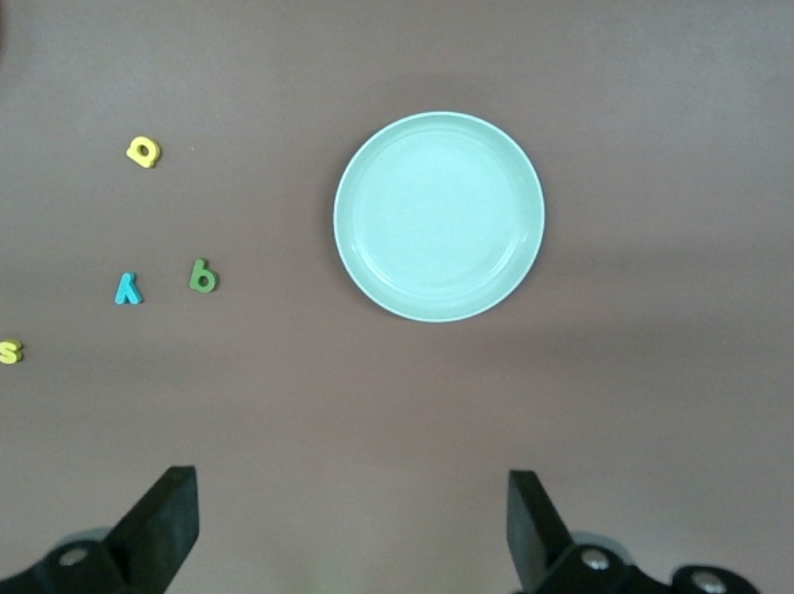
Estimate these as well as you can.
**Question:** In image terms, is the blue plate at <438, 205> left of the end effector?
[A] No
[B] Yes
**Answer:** [A] No

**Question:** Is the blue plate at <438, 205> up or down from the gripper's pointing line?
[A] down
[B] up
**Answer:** [B] up

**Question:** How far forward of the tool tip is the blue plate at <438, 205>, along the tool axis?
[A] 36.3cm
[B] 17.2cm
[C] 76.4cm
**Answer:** [A] 36.3cm

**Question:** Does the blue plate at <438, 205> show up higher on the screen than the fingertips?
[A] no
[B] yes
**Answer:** [B] yes

